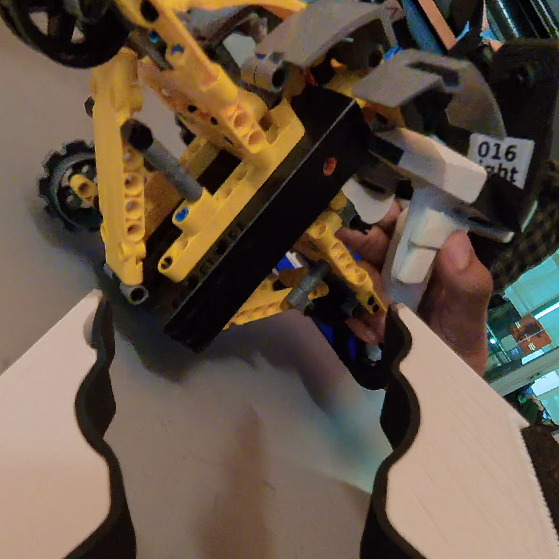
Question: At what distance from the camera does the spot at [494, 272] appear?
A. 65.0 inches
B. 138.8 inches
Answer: A. 65.0 inches

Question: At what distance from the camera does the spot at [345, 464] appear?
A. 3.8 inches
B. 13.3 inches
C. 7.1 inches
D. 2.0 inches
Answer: B. 13.3 inches

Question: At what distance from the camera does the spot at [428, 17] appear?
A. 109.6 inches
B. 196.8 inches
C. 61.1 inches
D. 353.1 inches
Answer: C. 61.1 inches

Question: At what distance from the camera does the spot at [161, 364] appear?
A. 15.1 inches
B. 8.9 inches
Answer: B. 8.9 inches

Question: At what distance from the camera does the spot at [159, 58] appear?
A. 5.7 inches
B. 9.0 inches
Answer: A. 5.7 inches

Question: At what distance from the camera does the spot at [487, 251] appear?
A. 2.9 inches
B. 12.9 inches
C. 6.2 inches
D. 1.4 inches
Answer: B. 12.9 inches

